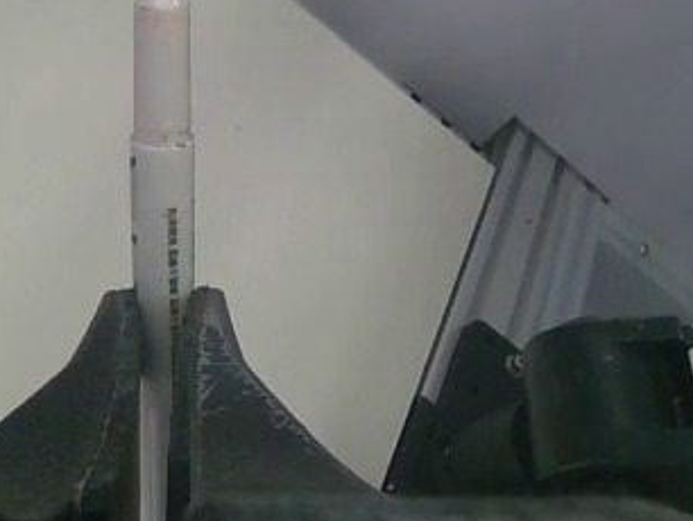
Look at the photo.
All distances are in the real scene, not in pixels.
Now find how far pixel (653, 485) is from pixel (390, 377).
16.4 centimeters

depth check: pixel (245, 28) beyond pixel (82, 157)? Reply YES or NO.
YES

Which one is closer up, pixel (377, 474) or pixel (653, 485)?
pixel (653, 485)

